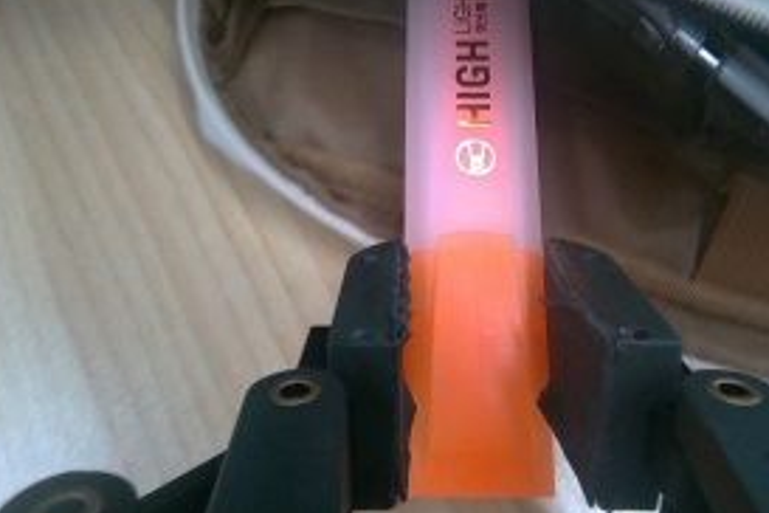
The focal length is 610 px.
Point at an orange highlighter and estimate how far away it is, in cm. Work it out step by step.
Position in the image: (474, 257)
Endpoints: (406, 217), (538, 211)
Size in pixels = √((538 − 406)² + (217 − 211)²) = 132 px
Physical size ≈ 2.0 cm
Depth = focal length × physical size / size in pixels = 610 × 2.0 / 132 = 9.2 cm
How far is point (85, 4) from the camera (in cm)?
17.2
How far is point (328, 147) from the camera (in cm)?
14.2
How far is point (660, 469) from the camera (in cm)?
7.1
